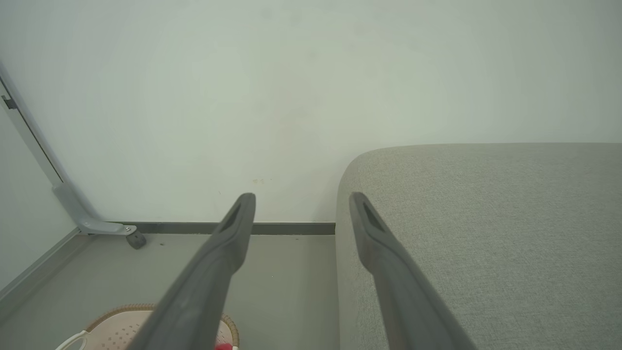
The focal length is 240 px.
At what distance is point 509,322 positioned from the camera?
0.676ft

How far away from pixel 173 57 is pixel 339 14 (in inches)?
14.75

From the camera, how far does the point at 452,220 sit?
305mm

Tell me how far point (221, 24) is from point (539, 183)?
639 millimetres

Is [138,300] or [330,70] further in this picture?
[138,300]

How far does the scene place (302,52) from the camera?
50.5cm

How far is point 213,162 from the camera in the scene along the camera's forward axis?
674mm

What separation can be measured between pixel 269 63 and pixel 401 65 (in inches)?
11.16

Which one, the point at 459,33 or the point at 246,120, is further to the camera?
the point at 246,120

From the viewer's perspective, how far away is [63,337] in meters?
0.549

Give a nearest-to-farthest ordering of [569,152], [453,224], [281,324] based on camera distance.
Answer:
[453,224] → [569,152] → [281,324]

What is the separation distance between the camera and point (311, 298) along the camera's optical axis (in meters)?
0.614

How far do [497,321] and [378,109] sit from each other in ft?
1.535

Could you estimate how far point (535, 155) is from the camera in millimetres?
422

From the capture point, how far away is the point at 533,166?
0.385 meters

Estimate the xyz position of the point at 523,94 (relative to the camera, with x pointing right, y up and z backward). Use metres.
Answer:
(0.466, 0.218, -0.508)

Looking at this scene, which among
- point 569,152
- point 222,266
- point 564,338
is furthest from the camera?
point 569,152

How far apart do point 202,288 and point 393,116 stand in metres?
0.582

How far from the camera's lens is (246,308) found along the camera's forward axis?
1.970 feet

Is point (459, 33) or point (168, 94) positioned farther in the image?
point (168, 94)

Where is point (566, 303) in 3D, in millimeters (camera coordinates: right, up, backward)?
(236, -102, -207)

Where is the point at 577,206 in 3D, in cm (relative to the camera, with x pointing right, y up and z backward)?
(34.5, -1.7, -29.3)

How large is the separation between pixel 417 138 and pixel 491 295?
0.438 meters
